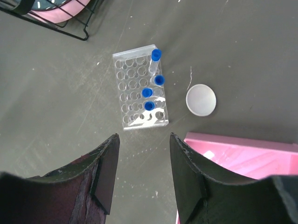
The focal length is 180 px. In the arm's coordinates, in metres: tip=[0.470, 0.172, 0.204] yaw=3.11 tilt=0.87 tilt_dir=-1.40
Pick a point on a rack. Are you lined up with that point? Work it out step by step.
Rack: at (135, 93)
Spot straight below the gripper: (169, 122)
Gap right in the picture ≈ -0.056 m
Gap up in the picture ≈ 0.048 m
Picture right, in the arm's axes = (cos(yaw), sin(yaw)) = (cos(3.11), sin(3.11)) = (-1.000, 0.032)
Picture up, in the arm's axes = (-sin(yaw), cos(yaw)) = (-0.032, -1.000)
Move = gap right × picture right + gap up × picture up = -0.056 × (-1.000, 0.032) + 0.048 × (-0.032, -1.000) = (0.054, -0.050) m
Target = tip + move = (0.470, 0.172) + (0.054, -0.050) = (0.524, 0.122) m
Length of the move = √(0.054² + (-0.050)²) = 0.074 m
Lined up (within 0.02 m)? 0.074 ≥ 0.02, so no
